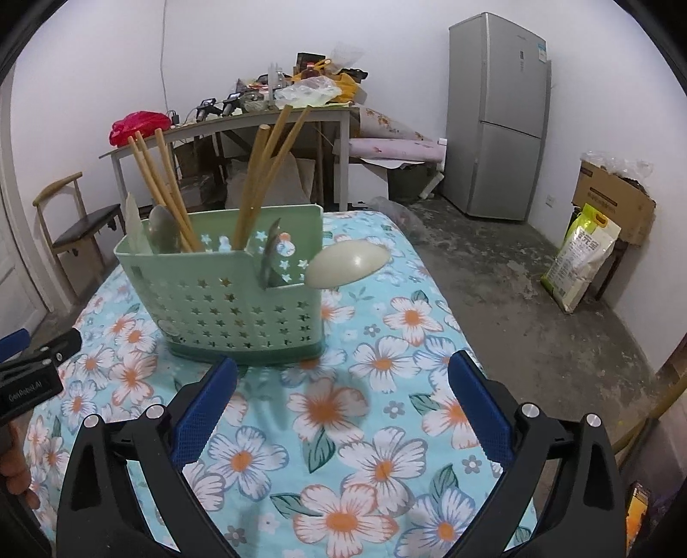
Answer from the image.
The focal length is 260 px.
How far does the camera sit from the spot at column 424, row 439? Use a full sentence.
The depth at the spot at column 424, row 439 is 18.6 cm.
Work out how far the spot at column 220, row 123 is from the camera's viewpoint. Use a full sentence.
Judging by eye, the spot at column 220, row 123 is 79.2 cm from the camera.
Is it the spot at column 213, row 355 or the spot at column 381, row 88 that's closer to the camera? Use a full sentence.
The spot at column 213, row 355 and the spot at column 381, row 88 differ in depth, and the closer of them is the spot at column 213, row 355.
